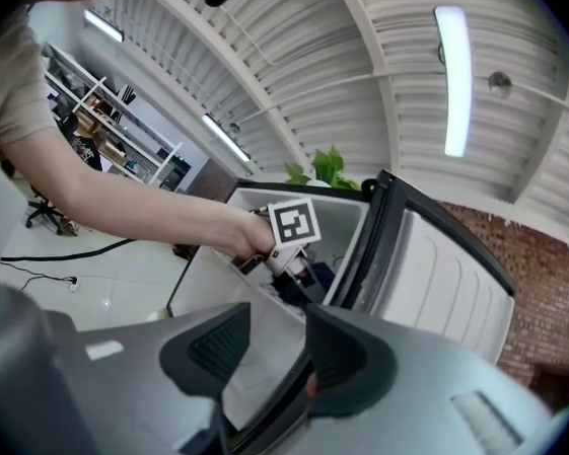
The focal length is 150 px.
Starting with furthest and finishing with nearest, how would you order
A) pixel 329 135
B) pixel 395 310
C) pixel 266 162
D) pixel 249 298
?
pixel 266 162, pixel 329 135, pixel 249 298, pixel 395 310

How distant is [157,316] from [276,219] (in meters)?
0.46

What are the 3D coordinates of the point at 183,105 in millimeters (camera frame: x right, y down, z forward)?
(-2054, -2548, 2290)

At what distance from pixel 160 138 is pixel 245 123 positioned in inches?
62.21

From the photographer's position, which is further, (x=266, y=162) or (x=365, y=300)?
(x=266, y=162)

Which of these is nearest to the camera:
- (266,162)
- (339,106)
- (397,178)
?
(397,178)

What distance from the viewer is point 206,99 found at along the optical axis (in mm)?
2190

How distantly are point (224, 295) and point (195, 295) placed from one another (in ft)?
0.35

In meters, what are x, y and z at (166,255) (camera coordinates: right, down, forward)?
(-2.348, 0.563, 2.543)

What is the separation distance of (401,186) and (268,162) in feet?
11.33

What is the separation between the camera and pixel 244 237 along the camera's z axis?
0.24 m

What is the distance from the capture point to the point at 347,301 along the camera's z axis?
12.9 centimetres

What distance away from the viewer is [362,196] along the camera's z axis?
22.0cm

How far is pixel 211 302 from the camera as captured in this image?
0.45 meters

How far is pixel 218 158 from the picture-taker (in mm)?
3339

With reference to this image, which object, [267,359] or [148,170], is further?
[148,170]

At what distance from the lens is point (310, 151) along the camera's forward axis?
2.47 meters

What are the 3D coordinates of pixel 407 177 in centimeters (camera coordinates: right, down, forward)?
(165.6, -67.2, 171.7)

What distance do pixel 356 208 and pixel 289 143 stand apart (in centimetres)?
247.4

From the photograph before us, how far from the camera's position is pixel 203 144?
2967 millimetres

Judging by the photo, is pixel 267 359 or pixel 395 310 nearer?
pixel 395 310

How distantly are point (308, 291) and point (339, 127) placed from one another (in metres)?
2.24

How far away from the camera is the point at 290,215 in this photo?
0.746 ft
